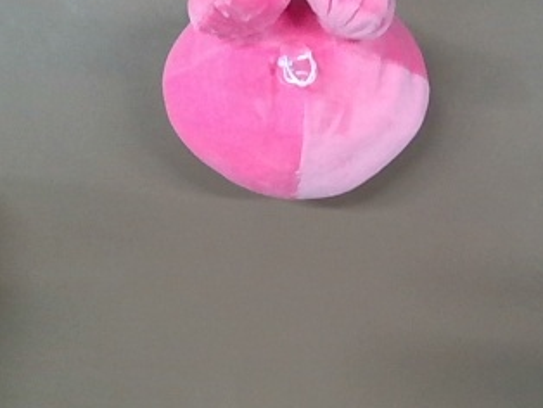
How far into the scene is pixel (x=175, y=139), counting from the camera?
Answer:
55.9 centimeters, roughly.
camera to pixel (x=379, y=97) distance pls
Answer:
I'd estimate 42.5 centimeters.
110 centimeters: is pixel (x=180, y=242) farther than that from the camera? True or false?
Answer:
False.
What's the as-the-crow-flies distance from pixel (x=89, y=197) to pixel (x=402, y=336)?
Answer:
I'd say 28.9 centimeters.
